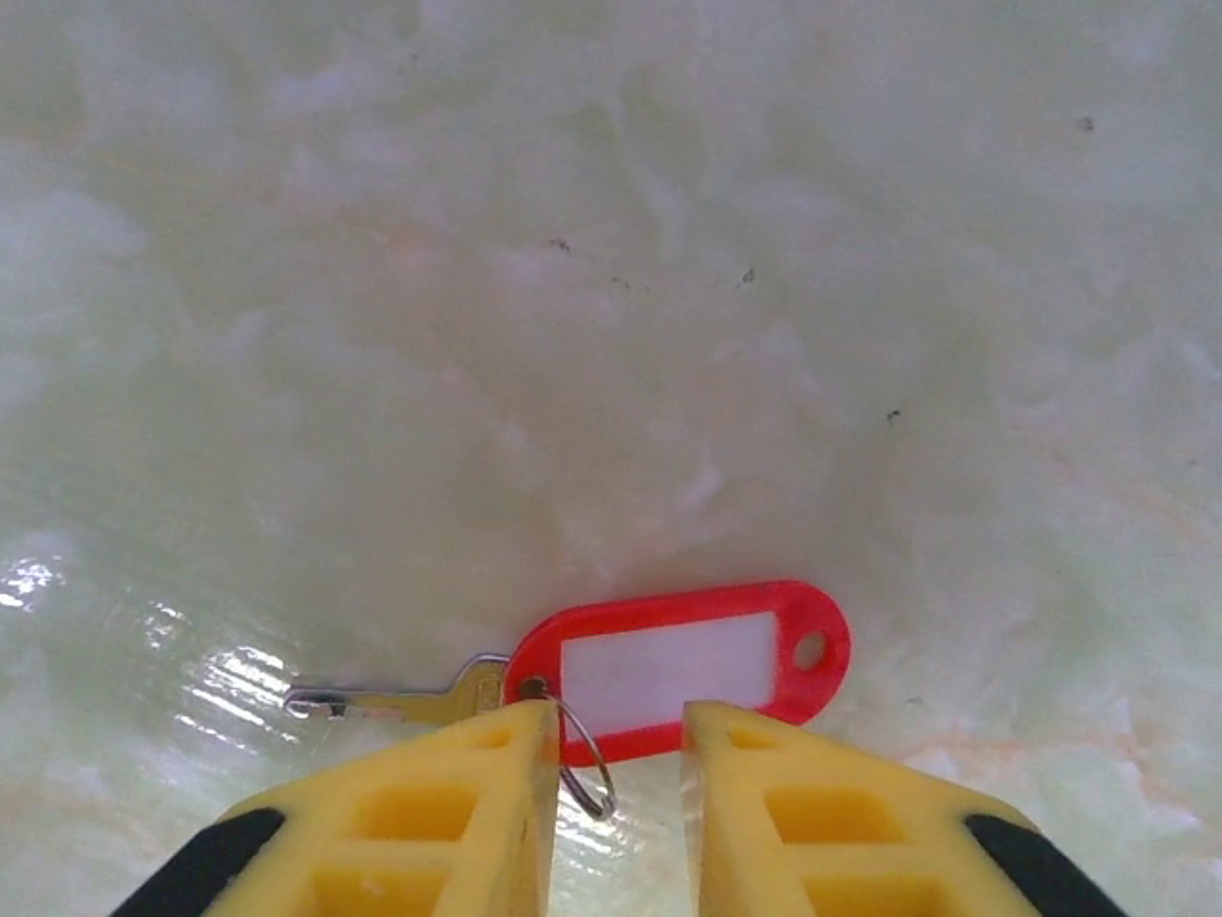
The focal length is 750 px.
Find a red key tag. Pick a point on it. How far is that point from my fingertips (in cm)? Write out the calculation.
Where the fingertips would meet: pixel (619, 692), depth ≈ 9.5 cm
Red key tag: pixel (625, 663), depth ≈ 10.2 cm
Ahead = object depth − fingertip depth = 10.2 − 9.5 = 0.7 cm
Right of the fingertips ≈ 0.1 cm
Down from the fingertips ≈ -0.2 cm
Straight-line distance = √(ahead² + right² + down²) = √(0.7² + 0.1² + (-0.2)²) = 0.7 cm
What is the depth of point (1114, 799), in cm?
12.2
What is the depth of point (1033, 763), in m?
0.118
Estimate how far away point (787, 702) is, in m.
0.108
